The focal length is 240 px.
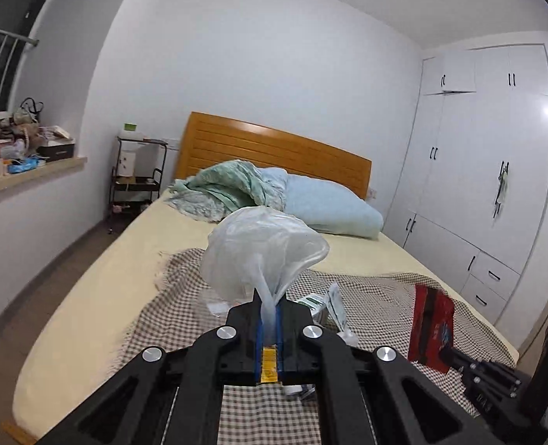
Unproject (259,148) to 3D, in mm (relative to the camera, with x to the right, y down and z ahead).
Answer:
(-120, -616, 1939)

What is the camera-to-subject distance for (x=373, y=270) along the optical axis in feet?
3.624

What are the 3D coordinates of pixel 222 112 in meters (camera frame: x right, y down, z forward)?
(-0.422, -0.925, 1.828)

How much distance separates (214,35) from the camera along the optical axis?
5.122ft

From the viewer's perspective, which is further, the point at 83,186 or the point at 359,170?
the point at 359,170

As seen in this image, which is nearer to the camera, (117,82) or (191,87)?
(117,82)

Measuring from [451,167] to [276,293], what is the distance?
2.292 meters

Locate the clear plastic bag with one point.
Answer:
(263, 253)

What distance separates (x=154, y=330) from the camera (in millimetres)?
424

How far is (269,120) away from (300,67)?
0.600 meters

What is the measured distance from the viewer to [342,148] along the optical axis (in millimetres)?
2173

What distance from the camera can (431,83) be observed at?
1874mm

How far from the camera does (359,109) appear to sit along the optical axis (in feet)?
6.798

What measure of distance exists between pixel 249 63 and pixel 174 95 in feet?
2.270

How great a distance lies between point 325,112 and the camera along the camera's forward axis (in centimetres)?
202.2

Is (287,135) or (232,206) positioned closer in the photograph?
(232,206)

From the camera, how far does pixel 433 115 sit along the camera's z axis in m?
1.891

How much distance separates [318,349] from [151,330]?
480 millimetres
